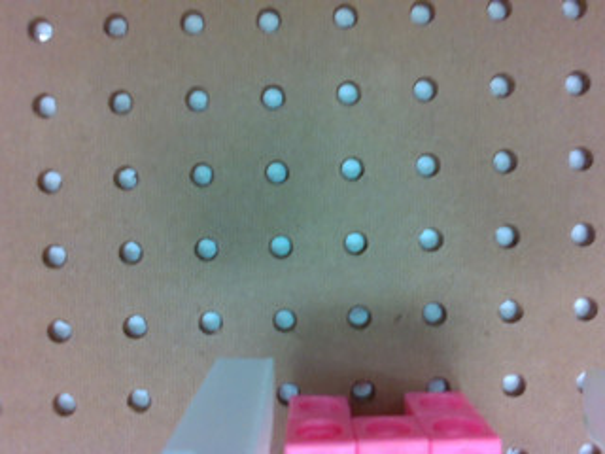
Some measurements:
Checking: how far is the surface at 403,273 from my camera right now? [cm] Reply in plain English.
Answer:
The depth is 19.5 centimetres.
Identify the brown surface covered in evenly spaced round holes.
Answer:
It is a pegboard.
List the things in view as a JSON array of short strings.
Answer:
["brown pegboard with round holes", "pink block-like pieces", "pale grey angular piece", "pale shape at the right edge"]
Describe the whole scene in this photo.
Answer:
A brown board with a regular grid of round holes fills most of the view, and the holes look pale blue inside. At the bottom edge are some bright pink block-like pieces joined together, with a pale grey angular piece to their left. Another pale shape, partly cut off, is at the lower right edge.
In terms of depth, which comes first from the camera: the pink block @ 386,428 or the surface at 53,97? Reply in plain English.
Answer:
The pink block @ 386,428 is closer.
